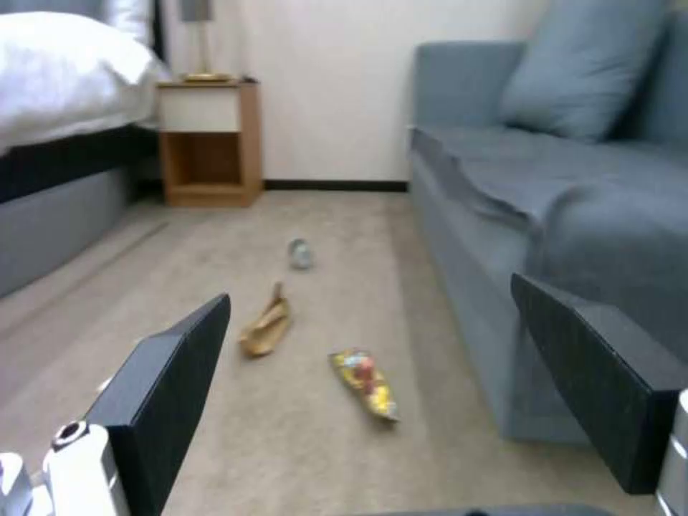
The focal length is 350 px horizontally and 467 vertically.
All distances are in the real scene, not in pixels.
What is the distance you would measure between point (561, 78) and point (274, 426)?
1.195 metres

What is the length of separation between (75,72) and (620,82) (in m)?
1.708

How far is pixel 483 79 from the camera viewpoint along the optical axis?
1639 millimetres

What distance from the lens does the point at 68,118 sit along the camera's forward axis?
1124 millimetres

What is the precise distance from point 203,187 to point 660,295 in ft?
5.650

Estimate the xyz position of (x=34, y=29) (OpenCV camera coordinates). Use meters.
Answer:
(-0.933, -0.507, 1.059)

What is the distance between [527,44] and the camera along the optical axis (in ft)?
5.093

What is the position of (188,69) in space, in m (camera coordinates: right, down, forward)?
(-0.822, -0.736, 1.867)

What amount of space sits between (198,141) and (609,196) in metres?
1.896

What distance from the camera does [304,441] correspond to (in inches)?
22.64

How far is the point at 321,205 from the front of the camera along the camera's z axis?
69.22 inches

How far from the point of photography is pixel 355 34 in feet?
5.878

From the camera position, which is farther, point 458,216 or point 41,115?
point 41,115

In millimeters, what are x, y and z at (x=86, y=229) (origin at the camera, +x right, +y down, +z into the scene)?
(-931, -65, 1268)

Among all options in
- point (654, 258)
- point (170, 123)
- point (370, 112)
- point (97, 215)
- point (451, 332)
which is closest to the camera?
point (654, 258)

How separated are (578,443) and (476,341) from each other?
0.626 feet

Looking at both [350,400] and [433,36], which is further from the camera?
[433,36]

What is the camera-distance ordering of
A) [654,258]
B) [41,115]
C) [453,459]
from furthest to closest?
[41,115] > [453,459] > [654,258]

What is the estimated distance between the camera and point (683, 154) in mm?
816

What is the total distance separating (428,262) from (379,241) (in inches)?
9.20

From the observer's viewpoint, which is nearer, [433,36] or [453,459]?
[453,459]

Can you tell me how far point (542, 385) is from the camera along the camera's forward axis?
0.521m

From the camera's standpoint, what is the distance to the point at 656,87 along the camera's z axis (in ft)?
3.382
